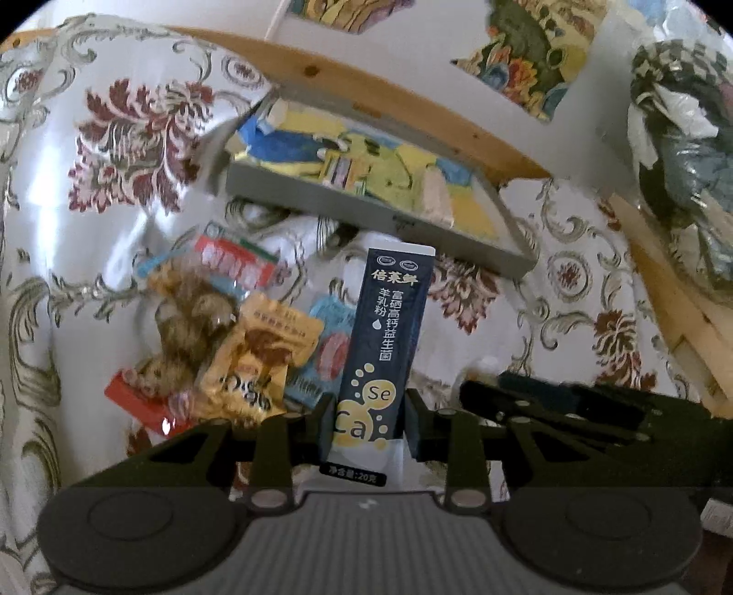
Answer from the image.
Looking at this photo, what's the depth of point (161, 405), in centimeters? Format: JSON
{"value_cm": 16.7}
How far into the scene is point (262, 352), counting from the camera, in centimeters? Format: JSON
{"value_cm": 21.9}
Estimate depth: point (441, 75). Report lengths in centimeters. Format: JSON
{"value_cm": 47.2}
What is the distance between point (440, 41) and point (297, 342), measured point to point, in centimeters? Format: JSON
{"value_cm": 55.6}
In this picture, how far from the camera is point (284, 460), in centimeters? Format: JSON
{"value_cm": 7.5}
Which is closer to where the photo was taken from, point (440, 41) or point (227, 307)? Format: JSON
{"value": "point (227, 307)"}
